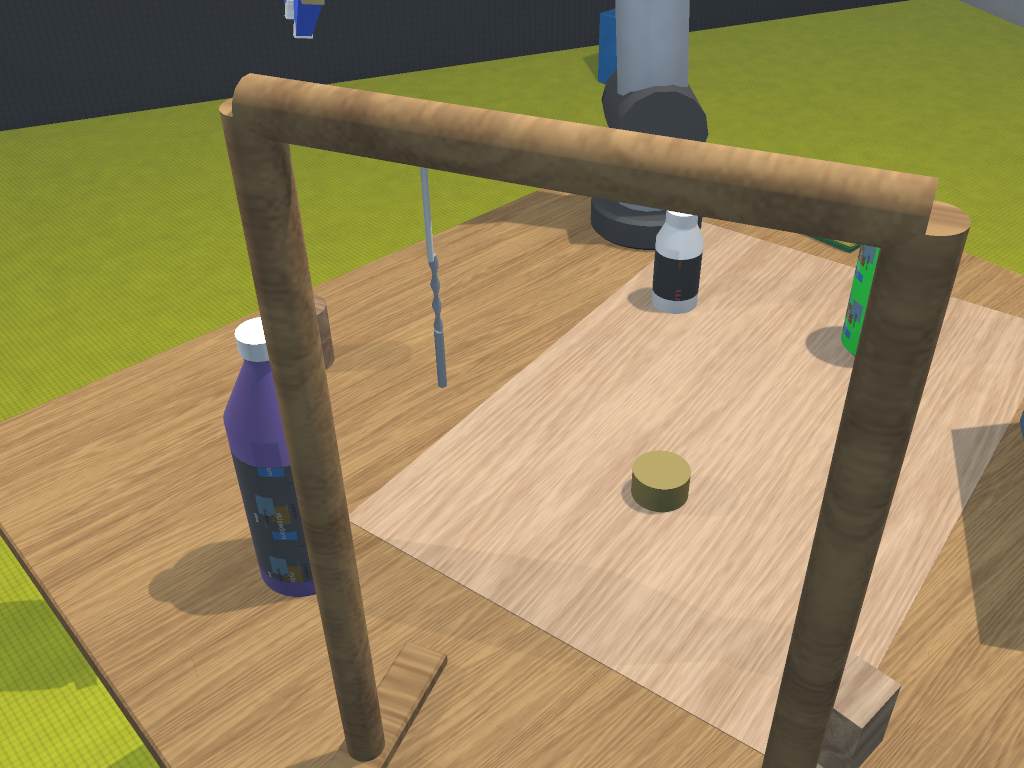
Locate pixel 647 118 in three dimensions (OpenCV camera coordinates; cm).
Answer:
(13.5, -26.5, 102.2)

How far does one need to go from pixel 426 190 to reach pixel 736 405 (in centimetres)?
57.9

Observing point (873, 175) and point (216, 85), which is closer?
point (873, 175)

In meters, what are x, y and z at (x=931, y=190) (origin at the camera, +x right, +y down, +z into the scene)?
(0.118, -0.055, 0.289)

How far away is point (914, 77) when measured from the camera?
3866 millimetres

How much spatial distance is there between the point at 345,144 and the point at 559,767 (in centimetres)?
41.9

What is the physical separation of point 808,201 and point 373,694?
1.311 ft

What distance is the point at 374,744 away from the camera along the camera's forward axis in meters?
0.603

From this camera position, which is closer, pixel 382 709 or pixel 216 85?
pixel 382 709

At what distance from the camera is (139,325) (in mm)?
2616

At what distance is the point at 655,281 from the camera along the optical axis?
1001 mm

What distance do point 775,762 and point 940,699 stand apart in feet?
0.825

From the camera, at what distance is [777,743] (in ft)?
1.469

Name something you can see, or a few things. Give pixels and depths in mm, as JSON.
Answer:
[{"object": "cap", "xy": [660, 481], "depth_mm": 779}, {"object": "block", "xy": [858, 715], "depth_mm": 578}]

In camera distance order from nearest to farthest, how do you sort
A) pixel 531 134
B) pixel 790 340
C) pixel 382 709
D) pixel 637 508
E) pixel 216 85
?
pixel 531 134 < pixel 382 709 < pixel 637 508 < pixel 790 340 < pixel 216 85

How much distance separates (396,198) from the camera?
10.343ft

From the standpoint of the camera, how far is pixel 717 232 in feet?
3.721

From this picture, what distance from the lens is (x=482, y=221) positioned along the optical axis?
1.166 metres
